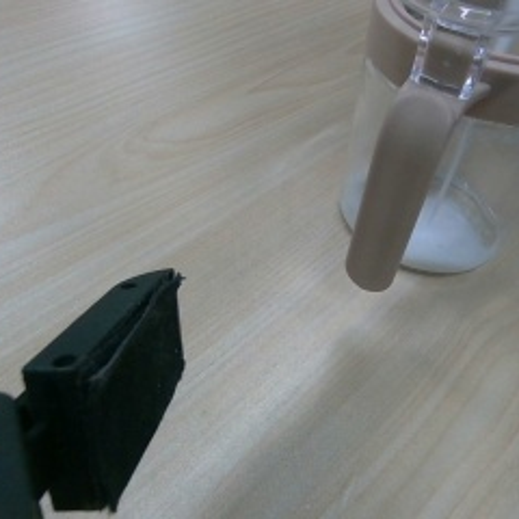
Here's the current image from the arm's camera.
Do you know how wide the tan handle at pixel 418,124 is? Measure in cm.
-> 1.7 cm
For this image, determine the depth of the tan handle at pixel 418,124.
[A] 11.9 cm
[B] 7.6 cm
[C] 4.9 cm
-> A
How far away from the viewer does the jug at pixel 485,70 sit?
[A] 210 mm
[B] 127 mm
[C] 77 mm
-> B
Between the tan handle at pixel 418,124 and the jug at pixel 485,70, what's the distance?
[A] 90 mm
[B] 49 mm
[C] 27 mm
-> C
